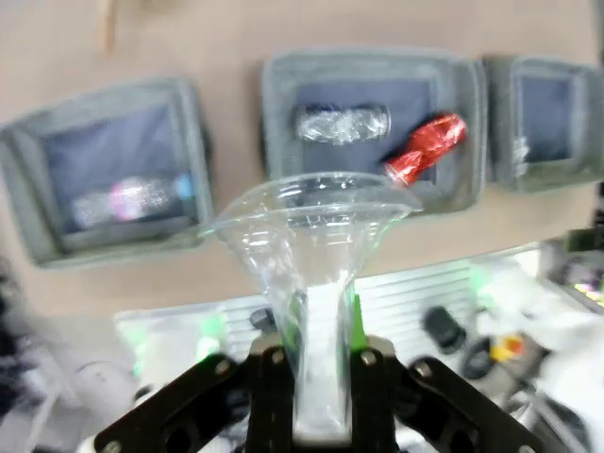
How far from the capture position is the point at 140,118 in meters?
0.40

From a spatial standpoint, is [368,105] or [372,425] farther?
[368,105]

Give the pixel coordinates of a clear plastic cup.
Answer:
(310, 246)

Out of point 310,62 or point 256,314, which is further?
point 256,314

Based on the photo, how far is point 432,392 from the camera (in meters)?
0.09

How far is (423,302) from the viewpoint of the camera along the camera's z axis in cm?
77.7

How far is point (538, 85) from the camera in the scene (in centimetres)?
47.2

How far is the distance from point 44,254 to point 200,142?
0.29 meters

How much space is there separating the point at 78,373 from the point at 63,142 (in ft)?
5.93

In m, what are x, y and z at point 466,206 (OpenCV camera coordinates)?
(0.229, -0.036, 0.451)

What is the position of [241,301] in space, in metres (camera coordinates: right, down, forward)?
(-0.134, 0.146, 0.695)

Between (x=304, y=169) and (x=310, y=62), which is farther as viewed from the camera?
(x=304, y=169)

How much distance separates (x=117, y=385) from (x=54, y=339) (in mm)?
455

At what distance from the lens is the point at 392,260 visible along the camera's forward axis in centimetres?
54.9

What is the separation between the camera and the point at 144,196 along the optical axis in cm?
40.2

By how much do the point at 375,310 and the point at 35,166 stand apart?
722mm

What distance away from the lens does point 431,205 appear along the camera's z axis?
1.602 ft

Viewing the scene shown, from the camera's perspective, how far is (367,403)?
0.292 ft
